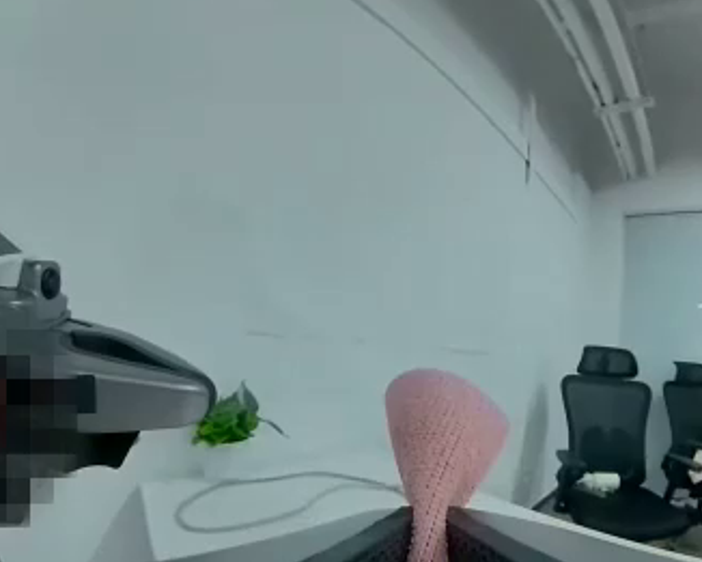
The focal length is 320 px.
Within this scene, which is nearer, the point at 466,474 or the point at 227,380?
the point at 466,474

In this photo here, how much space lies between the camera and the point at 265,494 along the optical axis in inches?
22.23

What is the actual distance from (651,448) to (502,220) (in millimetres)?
2124

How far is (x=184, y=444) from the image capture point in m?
0.624

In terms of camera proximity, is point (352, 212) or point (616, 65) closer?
point (352, 212)

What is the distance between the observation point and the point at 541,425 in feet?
5.328

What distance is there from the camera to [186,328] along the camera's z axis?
0.677m

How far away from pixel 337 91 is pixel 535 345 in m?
1.527

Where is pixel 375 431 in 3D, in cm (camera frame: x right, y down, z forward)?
(5.9, 44.8, 91.3)

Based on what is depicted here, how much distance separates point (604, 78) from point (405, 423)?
227.5 centimetres

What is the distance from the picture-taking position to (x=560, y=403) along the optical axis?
1.808 meters

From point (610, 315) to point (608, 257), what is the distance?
50.2 centimetres

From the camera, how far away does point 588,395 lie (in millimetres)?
1315

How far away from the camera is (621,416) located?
46.88 inches

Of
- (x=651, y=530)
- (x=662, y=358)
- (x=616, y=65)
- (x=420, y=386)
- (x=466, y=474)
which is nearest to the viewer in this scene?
(x=466, y=474)

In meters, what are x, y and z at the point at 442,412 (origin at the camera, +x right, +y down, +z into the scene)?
(0.032, 0.048, 0.109)

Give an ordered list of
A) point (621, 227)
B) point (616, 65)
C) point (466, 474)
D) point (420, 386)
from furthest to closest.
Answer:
1. point (621, 227)
2. point (616, 65)
3. point (420, 386)
4. point (466, 474)

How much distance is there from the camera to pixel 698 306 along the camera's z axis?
5.017ft

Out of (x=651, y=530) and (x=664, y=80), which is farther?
(x=664, y=80)

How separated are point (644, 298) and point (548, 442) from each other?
142.1 centimetres

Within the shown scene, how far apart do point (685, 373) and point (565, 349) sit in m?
0.892

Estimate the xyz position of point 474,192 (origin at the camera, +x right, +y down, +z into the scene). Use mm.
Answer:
(494, -383, 1293)

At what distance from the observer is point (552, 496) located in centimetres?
173.4
